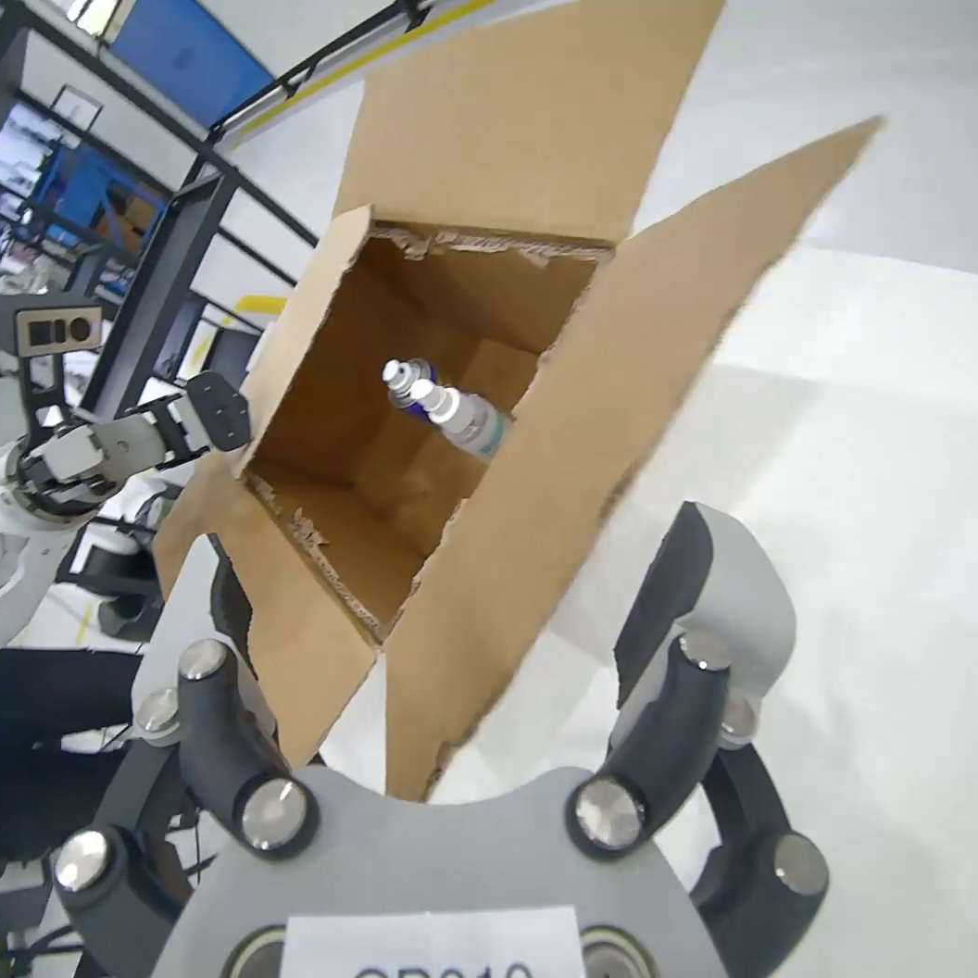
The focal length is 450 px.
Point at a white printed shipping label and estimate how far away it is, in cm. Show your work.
Position in the image: (502, 942)
Edge pixels: (285, 942), (580, 942)
Size in the image = 580 - 285 = 295 px
Real size: about 3.3 cm
Depth = focal length * real size / size in the image = 450 * 3.3 / 295 = 5.0 cm
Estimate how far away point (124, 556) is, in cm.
129.6
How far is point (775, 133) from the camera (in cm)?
96.1
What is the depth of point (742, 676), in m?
0.074
